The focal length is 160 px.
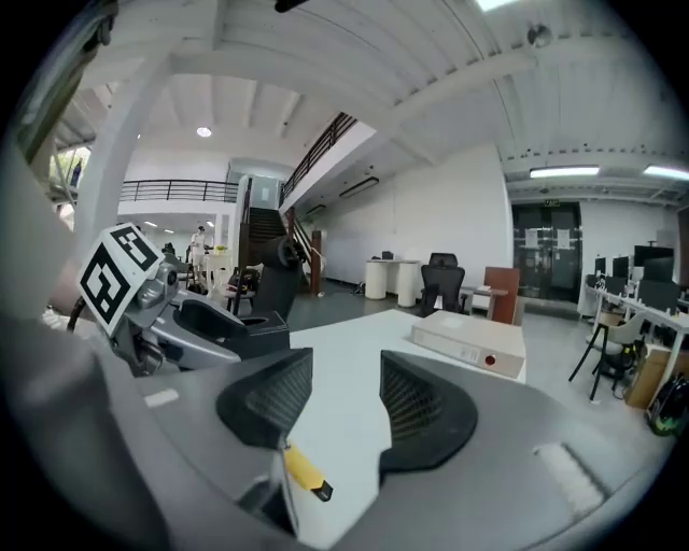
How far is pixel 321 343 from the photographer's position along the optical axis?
45.6cm

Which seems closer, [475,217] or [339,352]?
[339,352]

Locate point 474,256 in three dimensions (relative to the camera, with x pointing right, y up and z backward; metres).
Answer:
(1.795, 0.195, -1.986)

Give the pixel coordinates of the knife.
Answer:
[304,474]

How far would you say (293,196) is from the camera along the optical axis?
14.316 feet

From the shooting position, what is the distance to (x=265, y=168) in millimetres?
6014

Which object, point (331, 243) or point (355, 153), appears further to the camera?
point (331, 243)

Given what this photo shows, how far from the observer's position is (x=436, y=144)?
196.7 centimetres

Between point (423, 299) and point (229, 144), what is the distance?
814.5 cm

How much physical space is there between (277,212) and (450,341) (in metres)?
6.797

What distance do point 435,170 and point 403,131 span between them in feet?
3.457

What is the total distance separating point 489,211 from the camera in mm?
1759

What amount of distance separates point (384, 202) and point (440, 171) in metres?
1.308

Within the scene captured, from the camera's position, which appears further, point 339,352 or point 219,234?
point 219,234

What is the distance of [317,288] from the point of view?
132.13 inches

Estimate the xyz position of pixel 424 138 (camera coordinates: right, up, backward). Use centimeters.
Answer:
(112.3, 197.2, -188.4)

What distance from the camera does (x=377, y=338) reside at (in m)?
0.503

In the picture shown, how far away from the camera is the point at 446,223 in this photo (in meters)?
2.298
